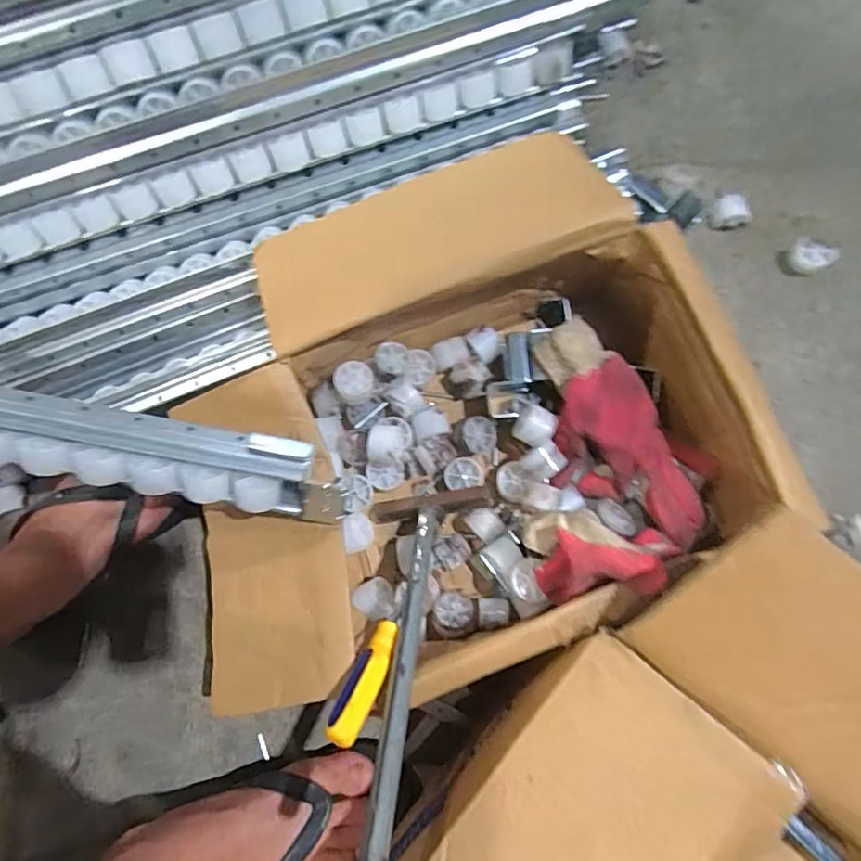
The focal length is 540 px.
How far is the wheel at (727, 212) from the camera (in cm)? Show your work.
Endpoints: (707, 216), (752, 216)
Real size ≈ 4.8 cm
Size in the image = 752 - 707 = 45 px
Depth = focal length · real size / size in the image = 540 · 4.8 / 45 = 57.6 cm
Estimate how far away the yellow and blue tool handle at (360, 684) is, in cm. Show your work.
Endpoints: (394, 621), (332, 744)
Real size ≈ 9.5 cm
Size in the image = √((394 - 332)² + (744 - 621)²) = 138 px
Depth = focal length · real size / size in the image = 540 · 9.5 / 138 = 37.2 cm
